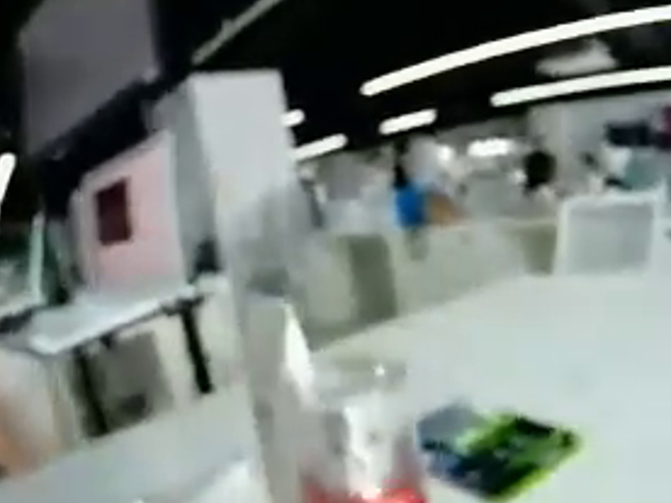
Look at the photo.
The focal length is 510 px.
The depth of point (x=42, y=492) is 43.1 cm.
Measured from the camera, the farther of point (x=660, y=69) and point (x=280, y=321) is point (x=660, y=69).
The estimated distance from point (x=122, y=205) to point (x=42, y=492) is 54.7 cm.
